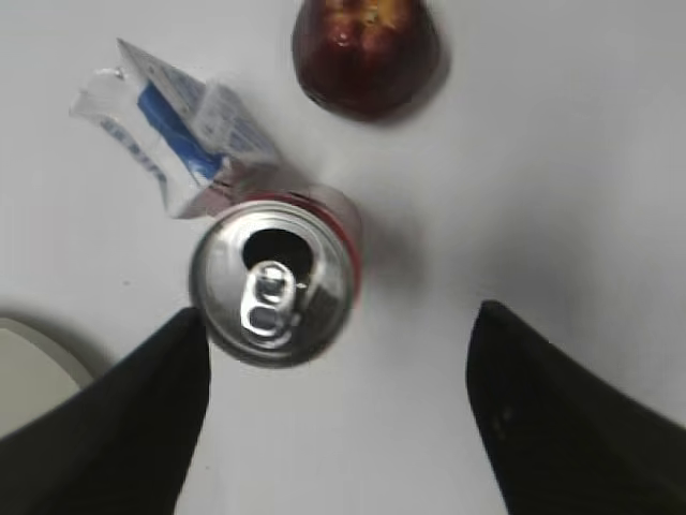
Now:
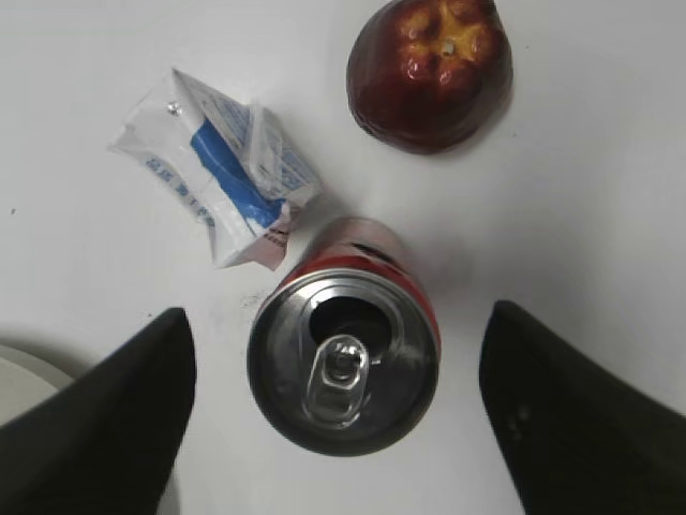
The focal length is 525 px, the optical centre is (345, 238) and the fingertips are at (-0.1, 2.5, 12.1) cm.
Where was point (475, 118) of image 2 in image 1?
[407, 83]
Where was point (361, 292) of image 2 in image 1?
[288, 224]
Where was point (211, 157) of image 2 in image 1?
[156, 116]
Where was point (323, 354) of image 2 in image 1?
[253, 278]
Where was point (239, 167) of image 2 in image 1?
[181, 125]
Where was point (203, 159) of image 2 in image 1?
[149, 118]
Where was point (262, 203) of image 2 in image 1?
[203, 156]
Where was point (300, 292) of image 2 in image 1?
[233, 223]
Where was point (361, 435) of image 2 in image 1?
[291, 353]
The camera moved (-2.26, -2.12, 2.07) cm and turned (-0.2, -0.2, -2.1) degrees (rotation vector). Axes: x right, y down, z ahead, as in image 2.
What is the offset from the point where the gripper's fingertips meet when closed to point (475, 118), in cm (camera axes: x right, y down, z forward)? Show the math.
Match in image 1: (407, 83)
Lens distortion: small
Corrected for the turn = (407, 83) rotated by (0.2, 0.2, 2.1) degrees = (415, 83)
Disparity in x = 415 - 475 = -60 px
Pixels from centre = 415 - 345 = 70 px
Depth = (focal length * move right - pixels from centre * move ahead) / disparity = (525 * (-2.26) - 70 * 2.07) / (-60) = (-1186.5 - 144.9) / (-60) = -1331.4 / (-60) = 22.2 cm
Right of the camera = (x - centre x) * depth / focal length = (475 - 345) * 22.2 / 525 = 5.5 cm
Down from the camera = (y - centre y) * depth / focal length = (118 - 238) * 22.2 / 525 = -5.1 cm
Offset = (right, down, depth) - fingertips = (5.5, -5.1, 22.2) - (-0.1, 2.5, 12.1) = (5.6, -7.6, 10.1) cm
If I closed now, would that point be between the fingertips? no
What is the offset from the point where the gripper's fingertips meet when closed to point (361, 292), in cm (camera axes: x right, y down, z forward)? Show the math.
Match in image 1: (288, 224)
Lens distortion: small
Corrected for the turn = (288, 224) rotated by (0.2, 0.2, 2.1) degrees = (290, 220)
Disparity in y = 220 - 292 = -72 px
Pixels from centre = 220 - 238 = -18 px
Depth = (focal length * move down - pixels from centre * move ahead) / disparity = (525 * (-2.12) - (-18) * 2.07) / (-72) = (-1113 - (-37.26)) / (-72) = -1075.74 / (-72) = 14.9 cm
Right of the camera = (x - centre x) * depth / focal length = (361 - 345) * 14.9 / 525 = 0.5 cm
Down from the camera = (y - centre y) * depth / focal length = (292 - 238) * 14.9 / 525 = 1.5 cm
Offset = (right, down, depth) - fingertips = (0.5, 1.5, 14.9) - (-0.1, 2.5, 12.1) = (0.6, -1.0, 2.8) cm
If I closed now, would that point be between the fingertips? no
